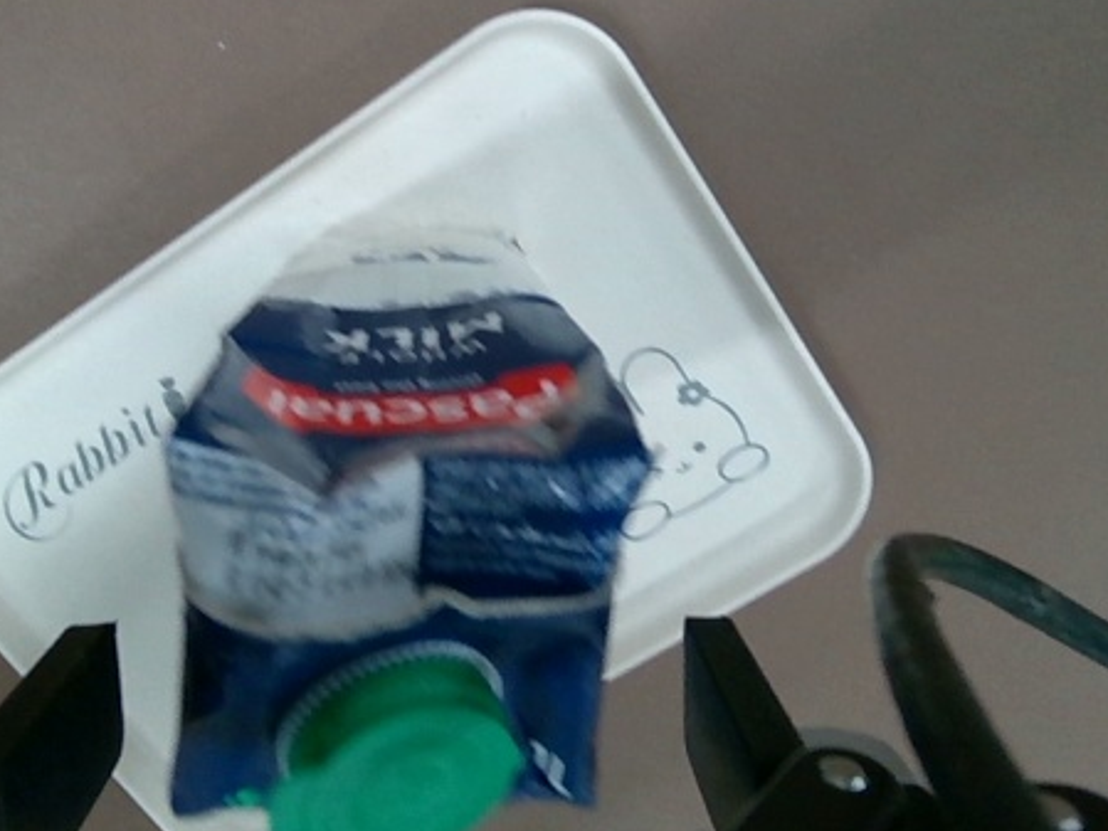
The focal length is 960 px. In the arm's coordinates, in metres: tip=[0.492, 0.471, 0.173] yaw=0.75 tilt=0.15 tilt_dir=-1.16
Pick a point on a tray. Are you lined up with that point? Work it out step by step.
Tray: pixel (28, 499)
Where the gripper would land: (402, 634)
Error right in the image ≈ -0.156 m
Error up in the image ≈ -0.061 m (measured parallel to the ground, though from here the point appears above the landing spot)
Image right, in the arm's axes = (cos(yaw), sin(yaw)) = (cos(0.75), sin(0.75)) = (0.732, 0.682)
Image up, in the arm's axes = (-sin(yaw), cos(yaw)) = (-0.682, 0.732)
Move = error right × image right + error up × image up = -0.156 × (0.732, 0.682) + (-0.061) × (-0.682, 0.732) = (-0.073, -0.151) m
Goal = tip + move = (0.492, 0.471) + (-0.073, -0.151) = (0.419, 0.320) m
Length of the move = √((-0.073)² + (-0.151)²) = 0.168 m
Lined up (within 0.02 m)? 0.168 ≥ 0.02, so no
